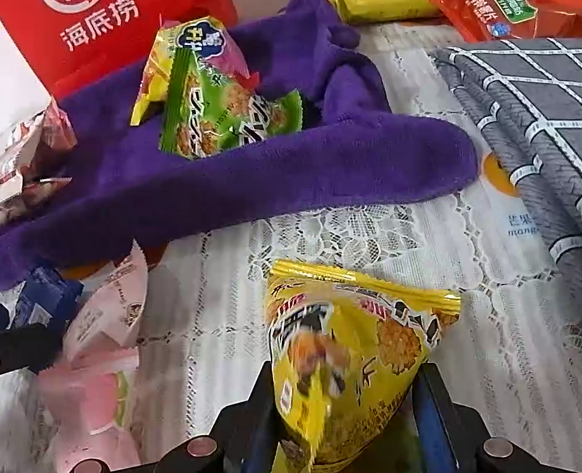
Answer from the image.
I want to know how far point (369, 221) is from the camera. 6.7 in.
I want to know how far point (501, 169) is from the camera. 6.6 in.
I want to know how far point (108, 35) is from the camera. 13.2 in.
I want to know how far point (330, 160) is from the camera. 6.5 in.
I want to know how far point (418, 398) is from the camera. 3.7 in.
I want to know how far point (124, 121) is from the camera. 12.4 in.
